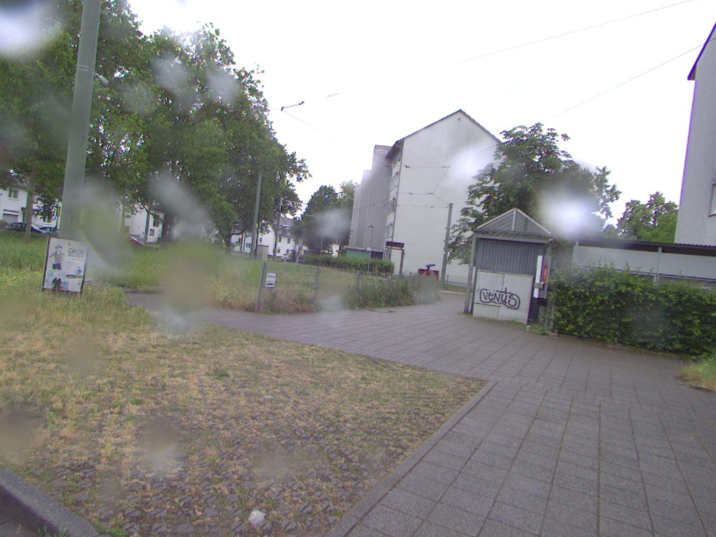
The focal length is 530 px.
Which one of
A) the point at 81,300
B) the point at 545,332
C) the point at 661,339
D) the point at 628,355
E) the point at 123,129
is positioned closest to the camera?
the point at 81,300

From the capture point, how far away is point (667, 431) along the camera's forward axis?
6.01 meters

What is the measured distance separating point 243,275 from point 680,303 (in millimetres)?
13341

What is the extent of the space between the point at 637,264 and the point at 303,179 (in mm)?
37040

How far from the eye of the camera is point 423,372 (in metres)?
7.47

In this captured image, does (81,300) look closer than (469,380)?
No

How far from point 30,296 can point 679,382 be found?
1030cm

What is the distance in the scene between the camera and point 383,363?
7.75m

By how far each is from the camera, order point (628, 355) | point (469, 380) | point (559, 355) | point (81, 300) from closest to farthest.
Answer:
point (469, 380) < point (81, 300) < point (559, 355) < point (628, 355)

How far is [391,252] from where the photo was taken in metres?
55.9

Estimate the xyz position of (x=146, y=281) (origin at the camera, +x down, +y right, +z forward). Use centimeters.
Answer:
(38, -625, 1500)

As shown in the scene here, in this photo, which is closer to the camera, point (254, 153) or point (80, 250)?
point (80, 250)

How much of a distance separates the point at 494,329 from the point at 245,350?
766cm

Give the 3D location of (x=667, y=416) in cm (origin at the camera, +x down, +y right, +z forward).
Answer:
(166, 359, 666)

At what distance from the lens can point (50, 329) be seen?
22.3 ft

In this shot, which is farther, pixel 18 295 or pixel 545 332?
pixel 545 332

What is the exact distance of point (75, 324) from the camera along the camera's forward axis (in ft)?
24.2

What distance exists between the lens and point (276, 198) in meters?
56.7

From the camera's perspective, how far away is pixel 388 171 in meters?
64.2

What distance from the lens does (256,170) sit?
4356 cm

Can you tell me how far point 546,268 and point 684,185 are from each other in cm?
1597

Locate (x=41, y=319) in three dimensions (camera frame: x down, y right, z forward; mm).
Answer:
(711, -4579, 7190)

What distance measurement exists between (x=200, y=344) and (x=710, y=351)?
10.6 metres
